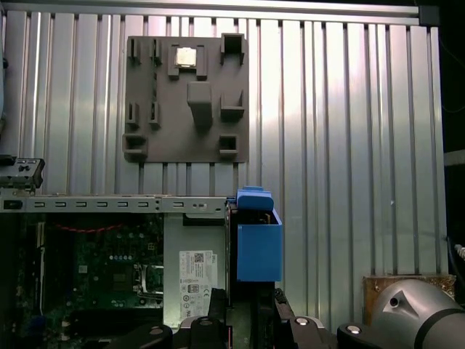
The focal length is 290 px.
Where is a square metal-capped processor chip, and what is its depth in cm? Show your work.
Position in the image: (186, 54)
Edge pixels: (186, 47), (186, 67)
Span in the image = 67 - 47 = 20 px
Actual span: about 3.4 cm
Distance from the camera = focal length * actual span / span in the image = 290 * 3.4 / 20 = 49.3 cm
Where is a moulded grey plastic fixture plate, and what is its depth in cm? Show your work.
Position in the image: (175, 142)
Edge pixels: (187, 38), (187, 161)
Span in the image = 161 - 38 = 123 px
Actual span: about 21.2 cm
Distance from the camera = focal length * actual span / span in the image = 290 * 21.2 / 123 = 50.0 cm
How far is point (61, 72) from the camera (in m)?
0.48
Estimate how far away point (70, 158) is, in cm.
47.3
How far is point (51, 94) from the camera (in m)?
0.48
